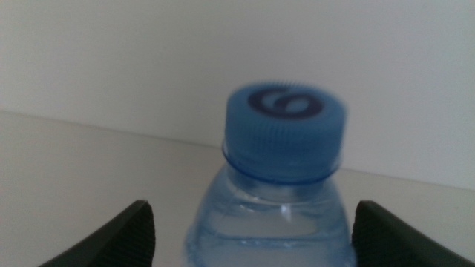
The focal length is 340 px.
Measured from the fingertips, the blue cap @ 286,127 is 20 centimeters away.
